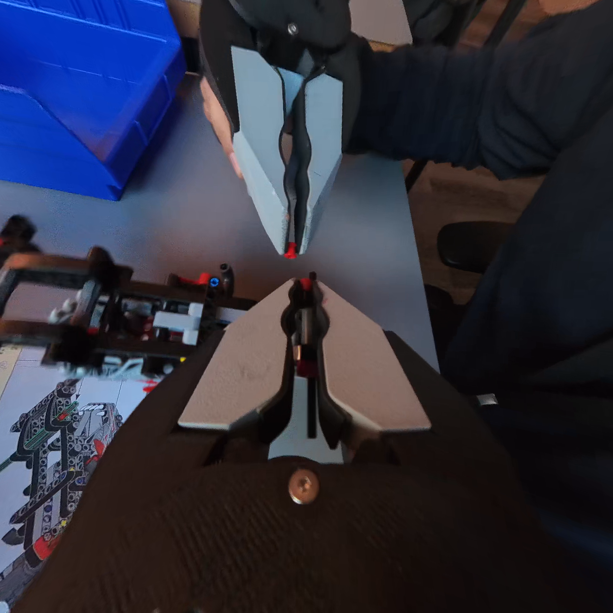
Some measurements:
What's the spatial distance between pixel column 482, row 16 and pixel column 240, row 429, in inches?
148.1
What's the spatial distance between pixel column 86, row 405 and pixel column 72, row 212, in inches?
7.1
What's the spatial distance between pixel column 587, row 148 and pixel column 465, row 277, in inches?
43.8
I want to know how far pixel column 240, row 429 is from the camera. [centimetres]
6.4
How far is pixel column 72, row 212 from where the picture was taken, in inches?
9.6
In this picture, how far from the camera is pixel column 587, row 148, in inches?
7.2
